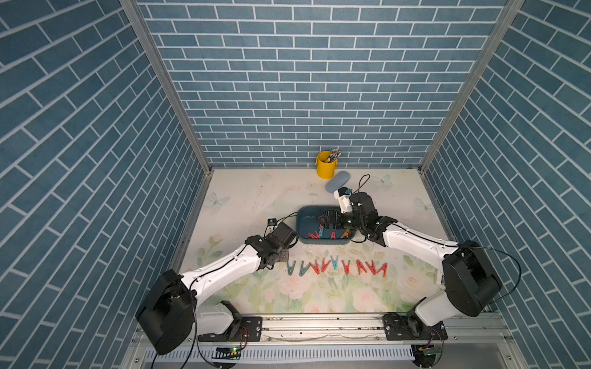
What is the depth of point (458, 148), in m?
0.994
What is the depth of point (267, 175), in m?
1.207
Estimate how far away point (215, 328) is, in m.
0.595
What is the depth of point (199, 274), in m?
0.465
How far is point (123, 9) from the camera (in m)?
0.700
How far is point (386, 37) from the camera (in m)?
0.788
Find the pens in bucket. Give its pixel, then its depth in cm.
(335, 154), 105.7 cm
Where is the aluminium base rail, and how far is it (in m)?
(355, 331), 0.766 m
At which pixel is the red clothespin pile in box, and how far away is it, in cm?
(333, 235), 96.1 cm
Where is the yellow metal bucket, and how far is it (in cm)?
(326, 170), 117.0 cm
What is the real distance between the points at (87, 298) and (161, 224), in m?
0.328
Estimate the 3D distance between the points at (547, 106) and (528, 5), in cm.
34.5
